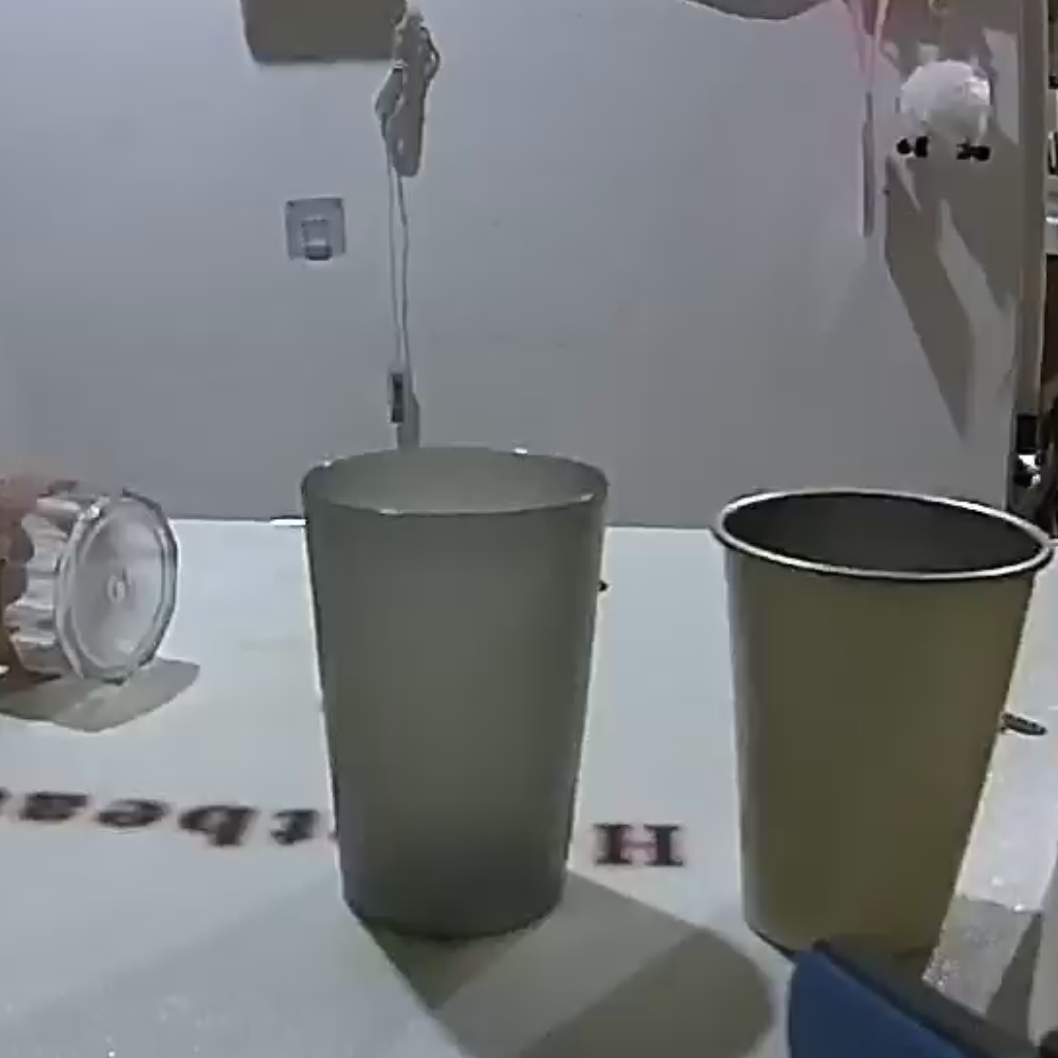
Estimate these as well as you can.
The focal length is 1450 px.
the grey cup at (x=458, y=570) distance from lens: 33.1 centimetres
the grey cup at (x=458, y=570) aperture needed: 6.5 centimetres
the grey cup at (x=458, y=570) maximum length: 12.8 centimetres
